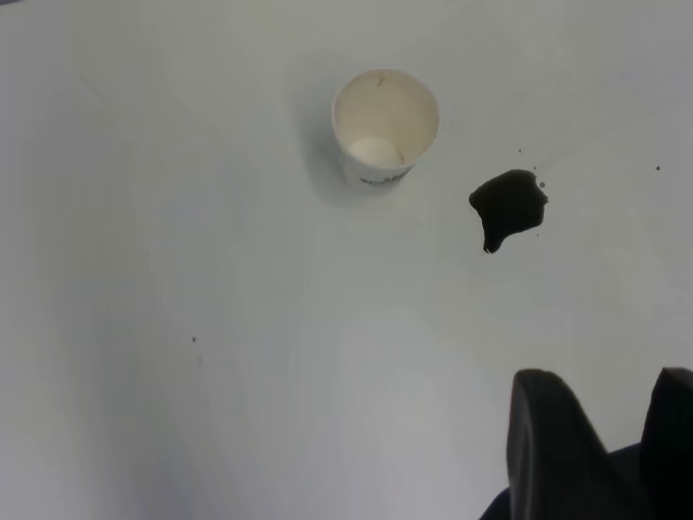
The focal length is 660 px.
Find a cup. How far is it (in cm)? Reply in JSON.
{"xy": [384, 124], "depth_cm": 63.0}
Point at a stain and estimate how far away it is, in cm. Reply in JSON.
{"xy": [509, 207], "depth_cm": 65.2}
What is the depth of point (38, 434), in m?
0.574
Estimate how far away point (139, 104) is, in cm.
64.0
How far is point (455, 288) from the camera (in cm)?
63.1
